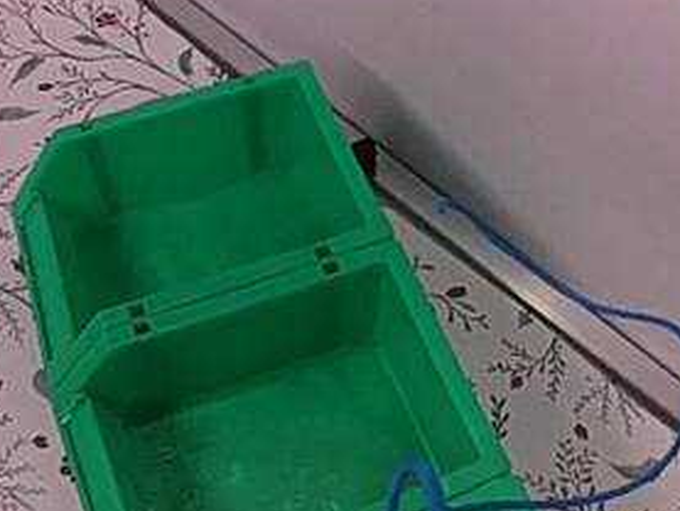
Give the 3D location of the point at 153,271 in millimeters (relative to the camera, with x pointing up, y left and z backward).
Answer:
(-9, 104, -462)

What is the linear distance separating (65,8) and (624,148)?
1.351ft

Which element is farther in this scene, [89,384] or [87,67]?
[87,67]

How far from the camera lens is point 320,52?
51.1 centimetres

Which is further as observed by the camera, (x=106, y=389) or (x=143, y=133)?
(x=143, y=133)

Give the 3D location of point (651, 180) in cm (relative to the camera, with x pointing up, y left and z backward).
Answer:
(3.4, -14.5, -37.1)

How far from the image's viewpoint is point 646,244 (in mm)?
403

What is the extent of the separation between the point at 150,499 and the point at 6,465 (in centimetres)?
8.1

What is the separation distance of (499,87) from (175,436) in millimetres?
240

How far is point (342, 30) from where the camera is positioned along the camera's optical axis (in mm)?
479

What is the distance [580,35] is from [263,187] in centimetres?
21.4

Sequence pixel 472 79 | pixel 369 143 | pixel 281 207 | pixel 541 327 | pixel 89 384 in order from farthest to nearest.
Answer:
pixel 369 143 > pixel 281 207 > pixel 541 327 > pixel 472 79 > pixel 89 384

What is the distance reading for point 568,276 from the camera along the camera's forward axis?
47.1 centimetres

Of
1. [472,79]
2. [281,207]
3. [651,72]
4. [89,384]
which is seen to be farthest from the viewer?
[281,207]

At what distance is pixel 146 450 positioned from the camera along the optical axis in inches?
16.03

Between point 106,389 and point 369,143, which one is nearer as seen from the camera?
point 106,389

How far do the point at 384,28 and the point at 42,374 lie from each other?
0.264 m

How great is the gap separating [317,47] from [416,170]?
0.323ft

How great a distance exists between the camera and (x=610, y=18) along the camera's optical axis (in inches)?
12.92

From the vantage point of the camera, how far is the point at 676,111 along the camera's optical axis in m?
0.334

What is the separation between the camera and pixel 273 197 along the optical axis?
0.486 metres

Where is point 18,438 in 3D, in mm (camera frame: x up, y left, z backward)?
(-96, 169, -412)

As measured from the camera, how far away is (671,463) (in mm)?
412
